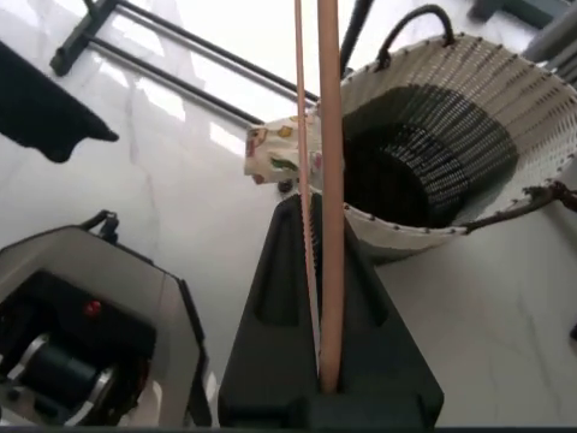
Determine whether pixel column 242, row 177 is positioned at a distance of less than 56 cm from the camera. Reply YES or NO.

NO

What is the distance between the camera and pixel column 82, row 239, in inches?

29.9 in

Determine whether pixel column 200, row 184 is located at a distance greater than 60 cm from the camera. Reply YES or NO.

YES

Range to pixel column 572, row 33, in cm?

101.1 cm

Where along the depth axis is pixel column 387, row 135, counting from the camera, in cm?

99.1 cm

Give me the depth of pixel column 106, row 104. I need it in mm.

1067 mm

